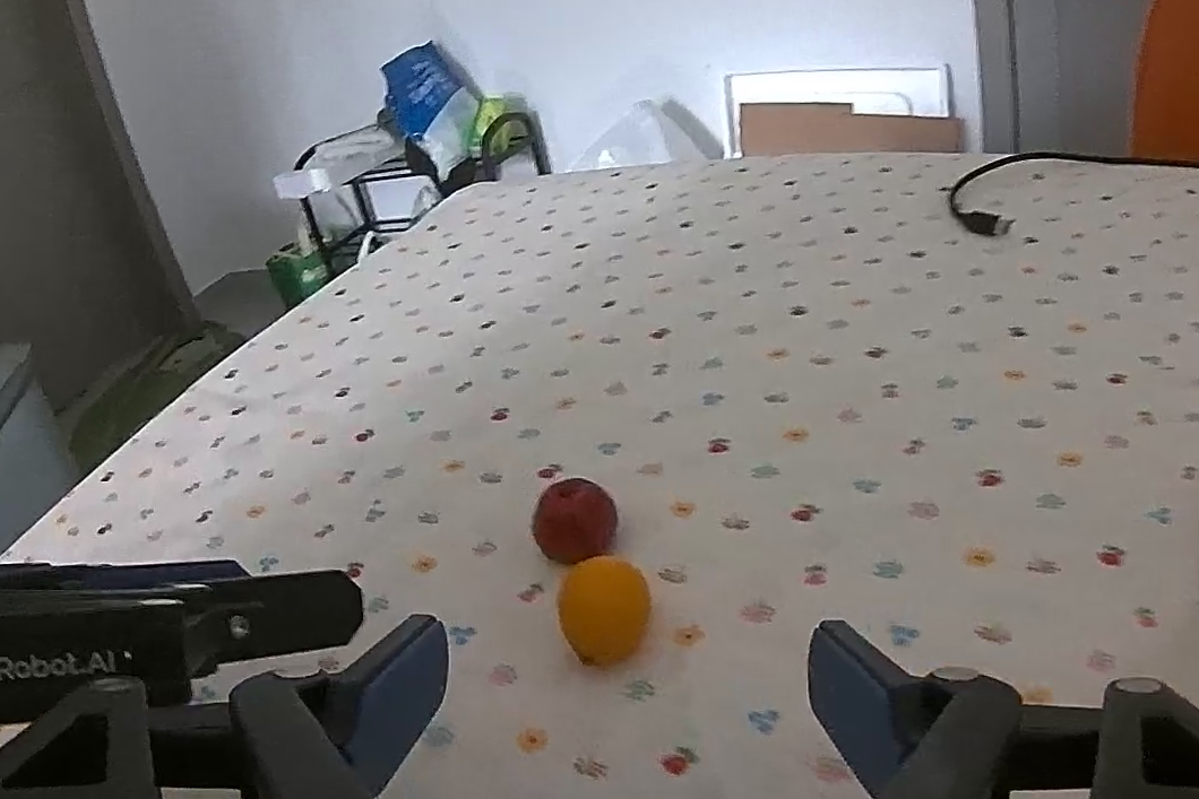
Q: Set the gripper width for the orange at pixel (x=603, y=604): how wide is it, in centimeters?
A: 2.3
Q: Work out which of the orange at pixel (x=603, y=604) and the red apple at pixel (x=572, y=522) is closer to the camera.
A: orange
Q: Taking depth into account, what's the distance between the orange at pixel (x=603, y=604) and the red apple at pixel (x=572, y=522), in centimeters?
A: 3.7
